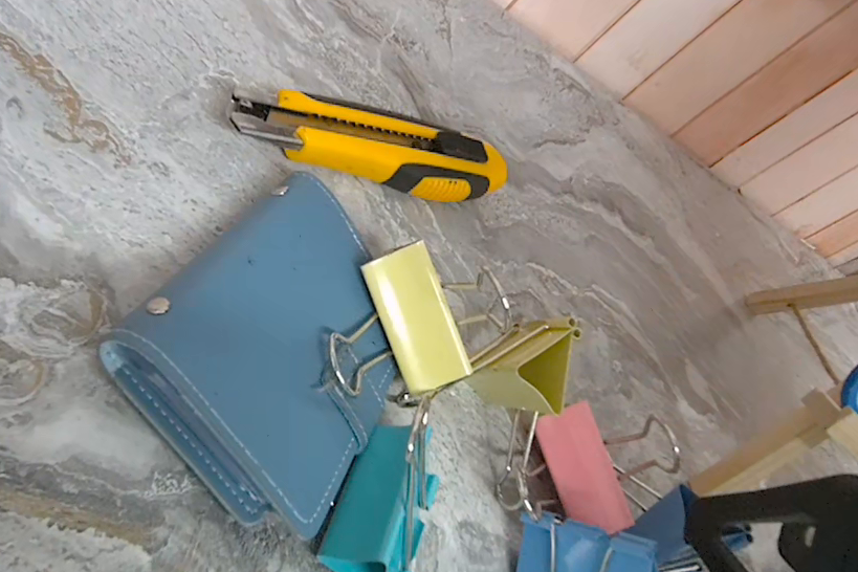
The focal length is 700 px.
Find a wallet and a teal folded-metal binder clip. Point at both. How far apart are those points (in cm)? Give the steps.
Wallet: at (219, 353), depth ≈ 20.2 cm
Teal folded-metal binder clip: at (373, 536), depth ≈ 21.4 cm
Gap in the image plane ≈ 6.9 cm
Depth gap = 21.4 - 20.2 = 1.2 cm
Total distance = √(gap in the image plane² + depth gap²) = √(6.9² + 1.2²) = 7.0 cm
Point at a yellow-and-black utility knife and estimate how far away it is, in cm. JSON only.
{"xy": [401, 153], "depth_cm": 30.3}
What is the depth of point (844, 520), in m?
0.199
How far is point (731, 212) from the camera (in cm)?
59.1
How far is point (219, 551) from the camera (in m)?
0.204
